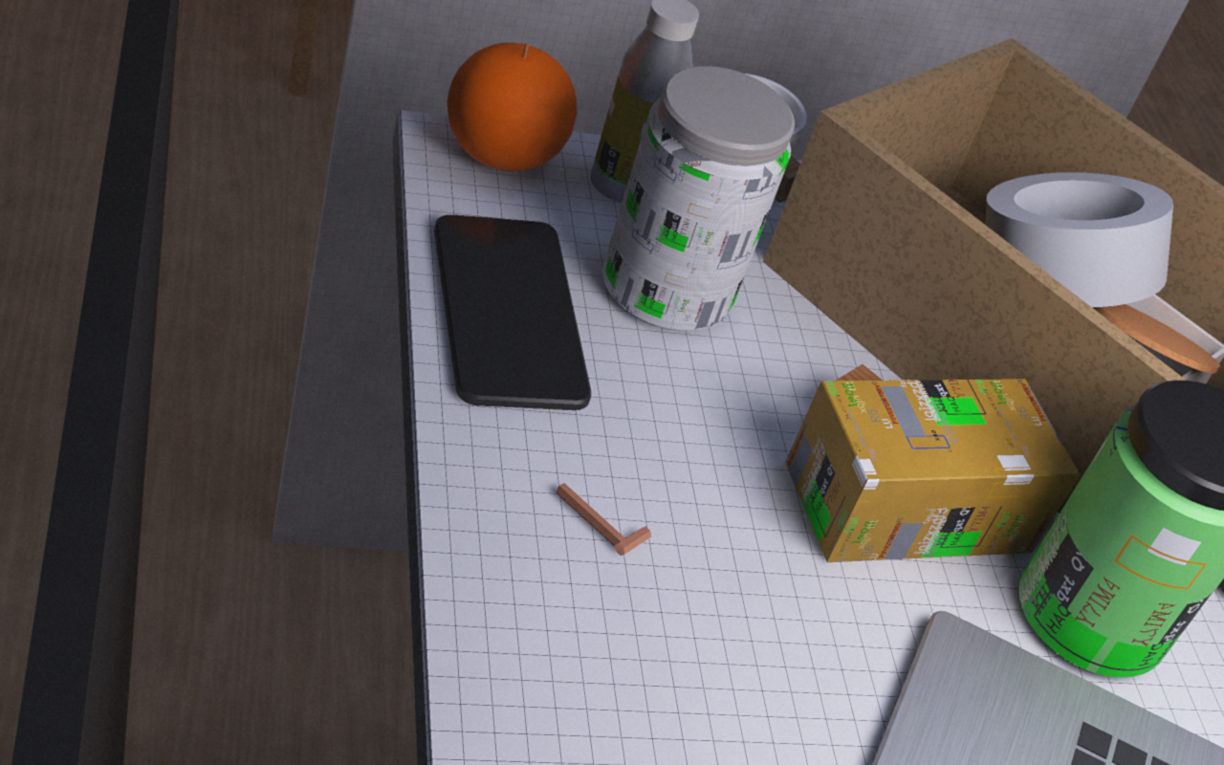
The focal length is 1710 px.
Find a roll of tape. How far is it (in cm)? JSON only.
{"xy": [1088, 247], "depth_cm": 98.7}
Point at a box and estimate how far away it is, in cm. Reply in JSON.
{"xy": [928, 469], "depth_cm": 90.0}
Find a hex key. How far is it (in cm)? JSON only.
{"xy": [601, 523], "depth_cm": 90.0}
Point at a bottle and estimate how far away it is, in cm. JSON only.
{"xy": [642, 90], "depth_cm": 105.9}
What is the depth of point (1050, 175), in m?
1.077
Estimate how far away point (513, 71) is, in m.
1.062
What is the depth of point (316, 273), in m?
1.630
